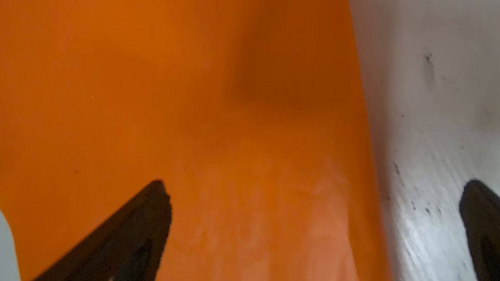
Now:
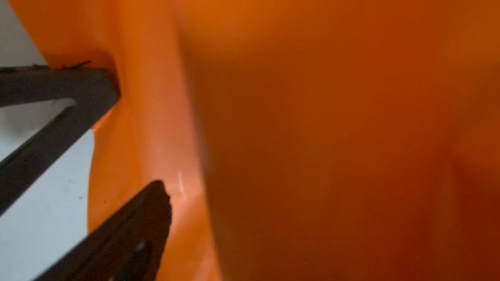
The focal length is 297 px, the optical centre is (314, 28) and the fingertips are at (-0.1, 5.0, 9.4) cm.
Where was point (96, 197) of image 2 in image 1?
[29, 259]
